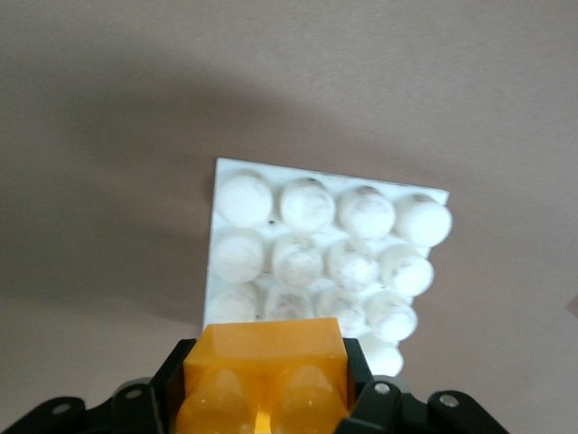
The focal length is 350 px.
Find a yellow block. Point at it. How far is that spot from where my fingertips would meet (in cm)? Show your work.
Where the fingertips would meet: pixel (269, 353), depth ≈ 16.4 cm
Yellow block: pixel (265, 348), depth ≈ 13.9 cm
Ahead = object depth - fingertip depth = 13.9 - 16.4 = -2.5 cm
Right of the fingertips ≈ 0.0 cm
Down from the fingertips ≈ -1.2 cm
Total distance = sqrt(ahead^2 + right^2 + down^2) = sqrt((-2.5)^2 + 0.0^2 + (-1.2)^2) = 2.8 cm
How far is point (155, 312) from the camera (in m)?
0.21
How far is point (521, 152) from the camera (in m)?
0.20
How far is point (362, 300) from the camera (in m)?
0.21
